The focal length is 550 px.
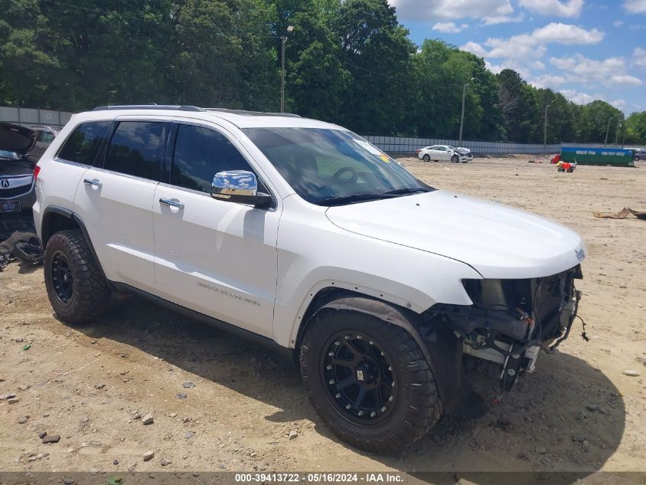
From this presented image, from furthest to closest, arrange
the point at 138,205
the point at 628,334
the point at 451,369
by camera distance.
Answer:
1. the point at 628,334
2. the point at 138,205
3. the point at 451,369

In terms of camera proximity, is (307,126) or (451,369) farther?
(307,126)

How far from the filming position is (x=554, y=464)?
3.22 meters

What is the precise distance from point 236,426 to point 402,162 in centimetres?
4374

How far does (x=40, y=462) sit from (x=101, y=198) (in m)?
2.23

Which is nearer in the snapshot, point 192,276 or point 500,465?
point 500,465

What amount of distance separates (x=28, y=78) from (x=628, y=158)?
53110mm

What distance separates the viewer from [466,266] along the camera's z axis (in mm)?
2891

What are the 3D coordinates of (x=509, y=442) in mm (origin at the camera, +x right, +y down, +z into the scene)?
(1155, 1238, 3413)

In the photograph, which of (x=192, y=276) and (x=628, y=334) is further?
(x=628, y=334)

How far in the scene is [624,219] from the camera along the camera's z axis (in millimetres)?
12349

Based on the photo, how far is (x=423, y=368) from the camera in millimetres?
2954

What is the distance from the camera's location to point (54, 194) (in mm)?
5104

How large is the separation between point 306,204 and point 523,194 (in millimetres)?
16585

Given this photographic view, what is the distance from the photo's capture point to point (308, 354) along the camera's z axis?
3.38 m

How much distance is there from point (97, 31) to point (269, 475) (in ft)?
134

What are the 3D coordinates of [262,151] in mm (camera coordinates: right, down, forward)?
(-421, -631, 3810)

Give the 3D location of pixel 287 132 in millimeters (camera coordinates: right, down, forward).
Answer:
(-271, -834, 4191)

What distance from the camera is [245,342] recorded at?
4.83 meters

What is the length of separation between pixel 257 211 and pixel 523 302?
175cm

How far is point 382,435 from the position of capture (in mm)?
3125

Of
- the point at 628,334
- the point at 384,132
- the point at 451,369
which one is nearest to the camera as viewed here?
the point at 451,369

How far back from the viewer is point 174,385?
4120 millimetres
